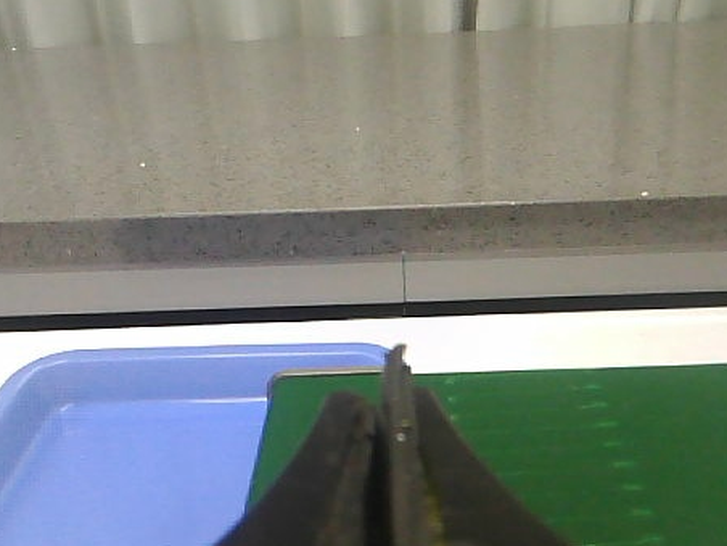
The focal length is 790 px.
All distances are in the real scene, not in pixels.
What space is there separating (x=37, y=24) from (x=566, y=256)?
2.916ft

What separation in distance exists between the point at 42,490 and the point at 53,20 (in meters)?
0.88

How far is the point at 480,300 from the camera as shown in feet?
2.04

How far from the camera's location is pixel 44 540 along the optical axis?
433 mm

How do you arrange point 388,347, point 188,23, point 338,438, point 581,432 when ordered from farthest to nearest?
point 188,23, point 388,347, point 581,432, point 338,438

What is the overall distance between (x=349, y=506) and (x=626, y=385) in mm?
361

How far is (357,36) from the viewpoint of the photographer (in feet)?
3.85

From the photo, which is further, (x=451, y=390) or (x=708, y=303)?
(x=708, y=303)

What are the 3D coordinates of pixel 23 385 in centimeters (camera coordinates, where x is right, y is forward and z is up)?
(-21.7, 51.2, -7.2)

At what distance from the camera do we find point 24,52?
1.16 meters

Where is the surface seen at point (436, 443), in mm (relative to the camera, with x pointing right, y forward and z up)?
(9, 97, -21)

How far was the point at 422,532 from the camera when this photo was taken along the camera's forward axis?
80 millimetres

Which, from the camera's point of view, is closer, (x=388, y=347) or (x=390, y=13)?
(x=388, y=347)

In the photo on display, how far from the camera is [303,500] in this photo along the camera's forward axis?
0.09 meters

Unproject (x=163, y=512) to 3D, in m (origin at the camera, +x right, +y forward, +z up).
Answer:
(-0.111, 0.445, -0.133)

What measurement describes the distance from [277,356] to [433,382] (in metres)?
0.14

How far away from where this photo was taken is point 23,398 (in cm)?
50.8

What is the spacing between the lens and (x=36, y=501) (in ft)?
1.51

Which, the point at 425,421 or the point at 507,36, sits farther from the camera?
the point at 507,36

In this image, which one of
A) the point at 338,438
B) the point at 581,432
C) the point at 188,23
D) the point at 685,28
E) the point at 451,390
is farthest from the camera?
the point at 188,23

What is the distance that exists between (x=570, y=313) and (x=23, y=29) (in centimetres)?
93.2

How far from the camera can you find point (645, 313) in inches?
23.65

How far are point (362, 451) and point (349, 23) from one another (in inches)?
45.34
